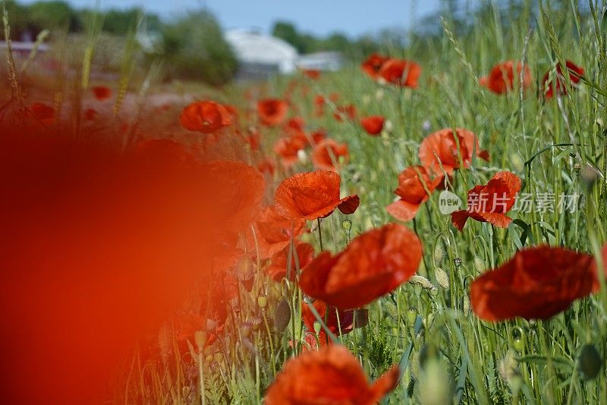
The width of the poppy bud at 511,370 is 1.2 centimetres.
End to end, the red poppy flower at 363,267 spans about 7.0 centimetres.
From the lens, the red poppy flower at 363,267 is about 49.7 centimetres away.
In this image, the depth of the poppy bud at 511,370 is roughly 52.6 centimetres.
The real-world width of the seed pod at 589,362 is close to 1.3 centimetres.
